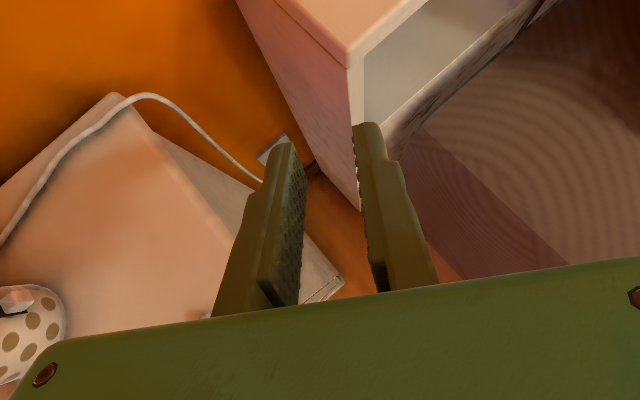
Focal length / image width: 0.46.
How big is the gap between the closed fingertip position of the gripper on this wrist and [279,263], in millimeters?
78

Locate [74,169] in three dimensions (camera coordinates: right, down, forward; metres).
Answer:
(-0.227, -0.028, 0.280)

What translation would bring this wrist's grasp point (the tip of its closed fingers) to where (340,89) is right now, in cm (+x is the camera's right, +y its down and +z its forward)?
(1.4, -6.5, 11.3)

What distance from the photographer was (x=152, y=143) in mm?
276

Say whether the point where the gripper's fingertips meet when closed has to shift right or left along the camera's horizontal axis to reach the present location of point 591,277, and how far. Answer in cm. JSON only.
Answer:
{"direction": "right", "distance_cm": 3.3}

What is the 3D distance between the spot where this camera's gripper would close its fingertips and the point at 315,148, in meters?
0.56

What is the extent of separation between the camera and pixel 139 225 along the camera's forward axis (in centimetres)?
26.0

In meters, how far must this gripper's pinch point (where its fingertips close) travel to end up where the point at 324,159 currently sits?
0.57

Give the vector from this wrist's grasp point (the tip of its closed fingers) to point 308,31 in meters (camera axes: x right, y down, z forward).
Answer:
(-0.012, -0.094, 0.078)

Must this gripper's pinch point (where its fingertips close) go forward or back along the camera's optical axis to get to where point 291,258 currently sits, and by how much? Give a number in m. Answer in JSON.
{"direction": "back", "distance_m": 0.050}

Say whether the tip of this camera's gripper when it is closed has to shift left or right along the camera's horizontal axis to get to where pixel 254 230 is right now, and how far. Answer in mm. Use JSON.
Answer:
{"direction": "left", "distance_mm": 23}

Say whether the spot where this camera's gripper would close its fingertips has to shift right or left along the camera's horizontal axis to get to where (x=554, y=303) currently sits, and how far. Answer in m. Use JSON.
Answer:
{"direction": "right", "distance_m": 0.027}

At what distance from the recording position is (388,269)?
0.07 metres

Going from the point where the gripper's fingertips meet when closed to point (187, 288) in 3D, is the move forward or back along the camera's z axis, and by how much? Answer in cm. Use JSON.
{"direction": "forward", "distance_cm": 10.1}

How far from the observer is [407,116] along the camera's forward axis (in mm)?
462

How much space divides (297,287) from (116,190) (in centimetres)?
25.0

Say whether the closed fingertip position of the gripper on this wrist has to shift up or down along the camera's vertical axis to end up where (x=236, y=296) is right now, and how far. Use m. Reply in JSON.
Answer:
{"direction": "down", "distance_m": 0.052}

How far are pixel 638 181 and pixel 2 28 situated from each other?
0.64m

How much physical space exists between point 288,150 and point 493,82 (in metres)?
0.39

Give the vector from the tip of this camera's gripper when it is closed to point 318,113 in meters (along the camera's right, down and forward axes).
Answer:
(-0.006, -0.084, 0.253)
